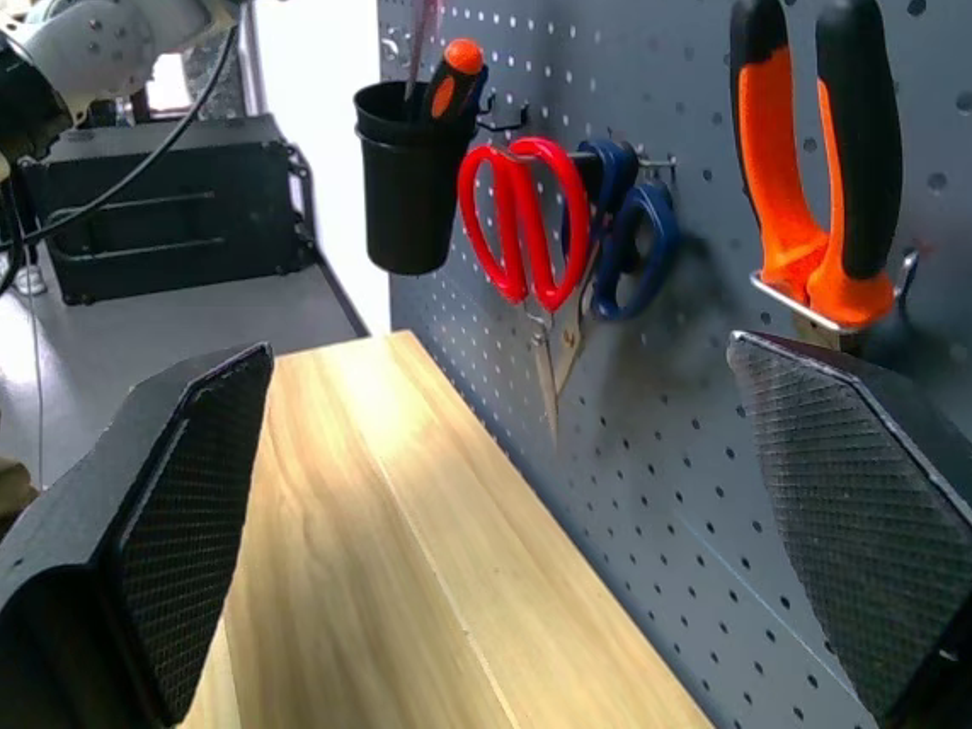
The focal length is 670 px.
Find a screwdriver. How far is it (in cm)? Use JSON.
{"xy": [451, 91], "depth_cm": 36.6}
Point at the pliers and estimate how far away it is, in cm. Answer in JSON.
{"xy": [829, 273], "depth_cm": 19.1}
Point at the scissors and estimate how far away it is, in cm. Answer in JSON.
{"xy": [520, 213], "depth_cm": 33.4}
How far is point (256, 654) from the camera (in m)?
0.394
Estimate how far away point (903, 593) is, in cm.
6.7
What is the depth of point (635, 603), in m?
0.417
